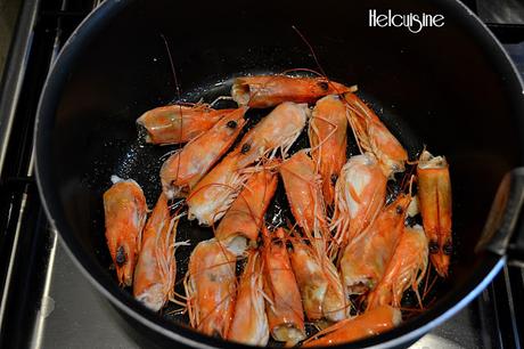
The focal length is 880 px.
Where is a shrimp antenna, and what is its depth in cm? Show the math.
Position in the image: (172, 66)
Endpoints: (162, 33), (180, 98)
Span in pixels = sqrt((180 - 162)^2 + (98 - 33)^2) = 67 px
Real span ≈ 3.7 cm
Depth = focal length * real span / span in pixels = 880 * 3.7 / 67 = 48.6 cm
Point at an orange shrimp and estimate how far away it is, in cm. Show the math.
Position in the image: (436, 208)
Endpoints: (428, 152), (443, 276)
Span in pixels = sqrt((443 - 428)^2 + (276 - 152)^2) = 125 px
Real span ≈ 6.4 cm
Depth = focal length * real span / span in pixels = 880 * 6.4 / 125 = 45.1 cm
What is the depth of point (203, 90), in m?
0.498
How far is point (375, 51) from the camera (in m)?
0.478
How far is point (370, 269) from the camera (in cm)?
42.9
